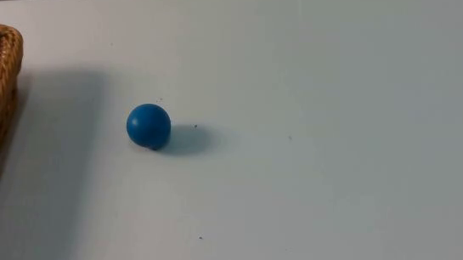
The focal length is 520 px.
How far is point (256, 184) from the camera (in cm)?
48.7
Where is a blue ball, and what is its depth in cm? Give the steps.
Location: (148, 121)
Edge pixels: (127, 126), (170, 126)
Span in pixels = 170 - 127 = 43 px
Physical span ≈ 4.1 cm
Depth = focal length · physical span / span in pixels = 520 · 4.1 / 43 = 49.6 cm
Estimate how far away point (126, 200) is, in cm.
47.9
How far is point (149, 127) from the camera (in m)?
0.488
